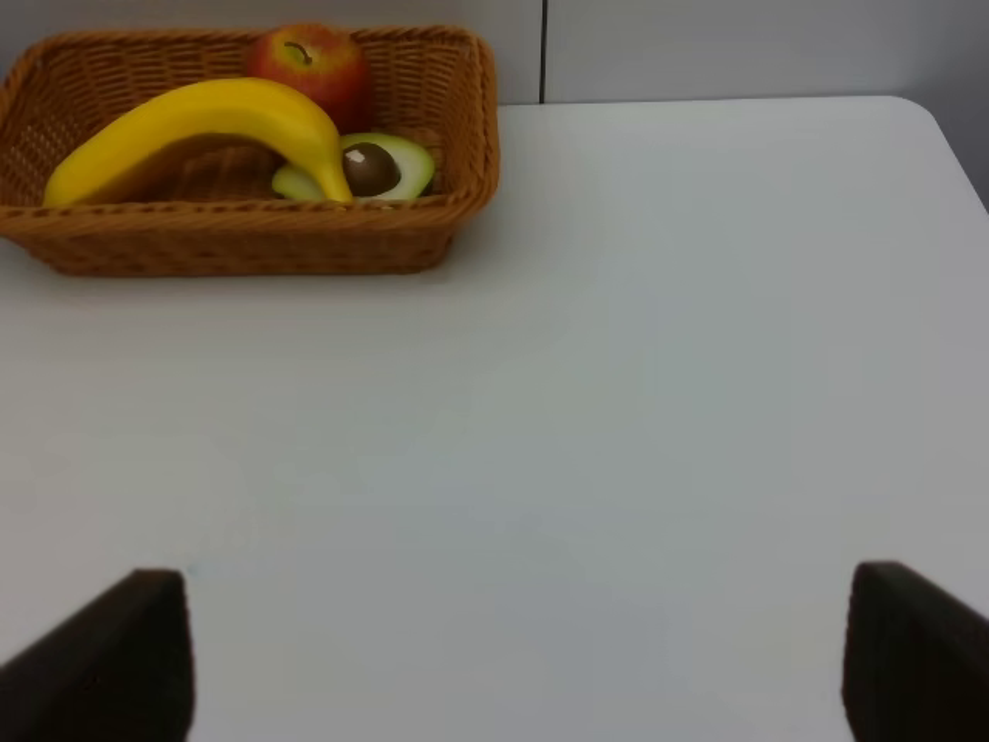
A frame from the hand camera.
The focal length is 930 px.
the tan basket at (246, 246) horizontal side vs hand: left
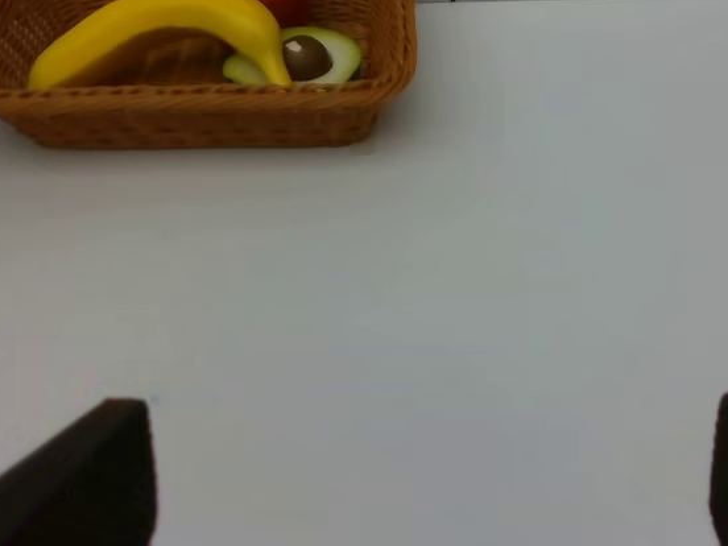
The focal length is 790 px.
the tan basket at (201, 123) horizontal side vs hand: left
